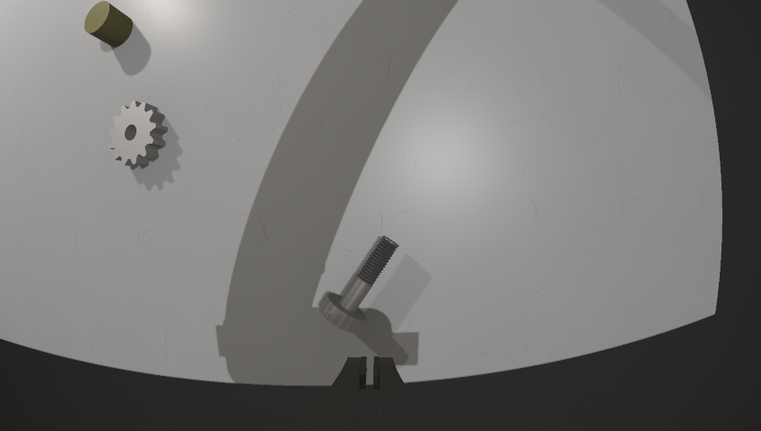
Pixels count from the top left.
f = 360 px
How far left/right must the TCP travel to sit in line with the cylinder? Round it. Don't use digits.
Left by twenty centimetres.

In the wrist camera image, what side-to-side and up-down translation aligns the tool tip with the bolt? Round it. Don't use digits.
Left by one centimetre, up by two centimetres.

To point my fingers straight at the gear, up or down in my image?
Up.

